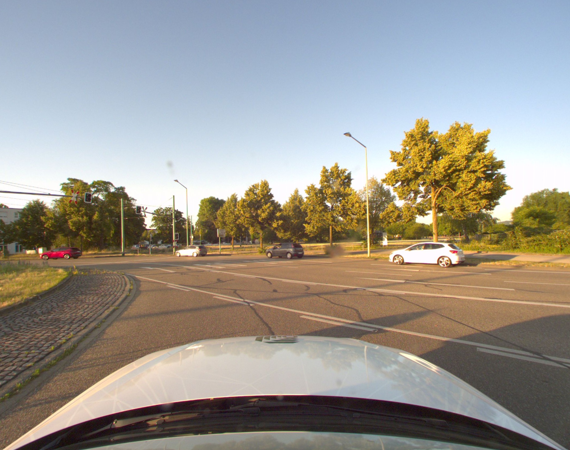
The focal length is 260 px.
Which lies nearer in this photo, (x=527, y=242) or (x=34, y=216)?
(x=527, y=242)

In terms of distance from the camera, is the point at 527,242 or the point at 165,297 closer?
the point at 165,297

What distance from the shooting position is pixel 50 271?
39.5 feet

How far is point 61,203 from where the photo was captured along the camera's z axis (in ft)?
124

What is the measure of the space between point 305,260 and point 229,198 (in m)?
28.4

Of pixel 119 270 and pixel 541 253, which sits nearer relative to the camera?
pixel 119 270

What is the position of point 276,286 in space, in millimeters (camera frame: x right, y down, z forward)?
(-330, 2074, 8725)

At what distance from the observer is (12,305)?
5.29m

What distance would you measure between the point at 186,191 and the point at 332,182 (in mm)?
21477

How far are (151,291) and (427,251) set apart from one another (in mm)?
14735

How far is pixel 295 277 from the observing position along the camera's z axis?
1081 centimetres

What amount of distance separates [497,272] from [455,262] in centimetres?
240

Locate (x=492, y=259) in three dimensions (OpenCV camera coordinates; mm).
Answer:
(14052, 2334, 18285)

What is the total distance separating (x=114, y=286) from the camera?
334 inches

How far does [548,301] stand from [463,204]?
1280 centimetres

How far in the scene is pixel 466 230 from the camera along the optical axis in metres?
42.9

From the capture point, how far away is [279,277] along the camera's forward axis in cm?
1110

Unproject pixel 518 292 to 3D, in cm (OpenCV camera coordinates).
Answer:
(667, 192, 770)

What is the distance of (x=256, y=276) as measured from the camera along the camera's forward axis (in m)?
11.2

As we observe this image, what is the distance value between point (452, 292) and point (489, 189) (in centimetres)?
1267

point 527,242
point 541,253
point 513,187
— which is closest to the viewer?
point 513,187

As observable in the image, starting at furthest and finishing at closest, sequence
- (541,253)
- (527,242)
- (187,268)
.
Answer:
(527,242)
(541,253)
(187,268)

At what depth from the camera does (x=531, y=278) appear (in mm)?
10429
